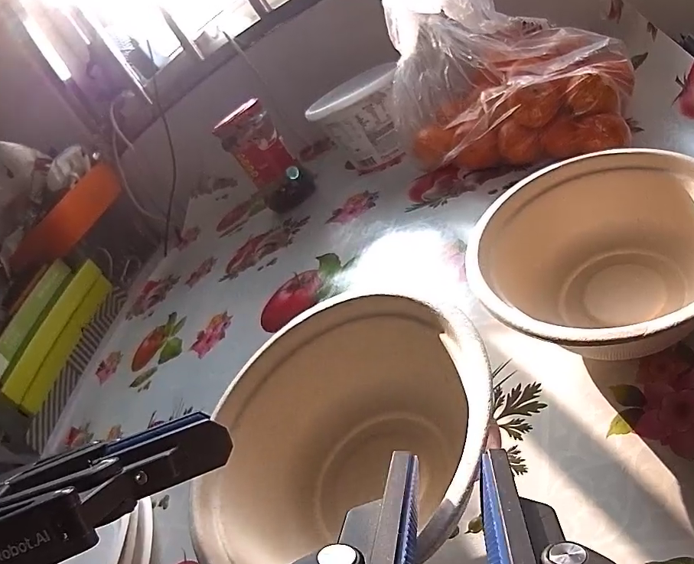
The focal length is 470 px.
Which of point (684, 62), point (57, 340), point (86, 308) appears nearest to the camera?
point (684, 62)

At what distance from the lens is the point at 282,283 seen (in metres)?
0.430

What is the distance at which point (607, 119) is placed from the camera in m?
0.278

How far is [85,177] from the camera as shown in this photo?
748 mm

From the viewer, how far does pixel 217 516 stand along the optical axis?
0.552 feet

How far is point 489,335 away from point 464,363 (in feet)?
0.351

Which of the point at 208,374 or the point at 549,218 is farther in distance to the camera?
the point at 208,374

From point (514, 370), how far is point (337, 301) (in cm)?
9.4

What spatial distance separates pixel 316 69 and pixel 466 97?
325 millimetres

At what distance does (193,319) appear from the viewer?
19.76 inches

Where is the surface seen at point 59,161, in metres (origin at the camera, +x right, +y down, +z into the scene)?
(-0.519, -0.224, 0.707)

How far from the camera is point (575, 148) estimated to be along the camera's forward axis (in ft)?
0.999

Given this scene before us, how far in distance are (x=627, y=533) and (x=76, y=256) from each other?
34.22 inches

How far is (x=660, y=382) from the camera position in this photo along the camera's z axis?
163 mm

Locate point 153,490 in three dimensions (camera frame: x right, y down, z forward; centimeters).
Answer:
(-7.3, 7.1, 14.8)

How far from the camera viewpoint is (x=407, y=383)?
0.610 ft

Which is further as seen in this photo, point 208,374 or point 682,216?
point 208,374

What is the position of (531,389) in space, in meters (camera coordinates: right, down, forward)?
(0.085, 0.049, 0.202)

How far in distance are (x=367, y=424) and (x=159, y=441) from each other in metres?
0.090

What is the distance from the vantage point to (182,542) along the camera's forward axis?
0.265 m

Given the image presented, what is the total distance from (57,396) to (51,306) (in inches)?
6.16

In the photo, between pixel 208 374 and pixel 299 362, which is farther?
pixel 208 374

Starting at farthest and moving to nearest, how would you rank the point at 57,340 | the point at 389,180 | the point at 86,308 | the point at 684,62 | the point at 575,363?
the point at 86,308, the point at 57,340, the point at 389,180, the point at 684,62, the point at 575,363
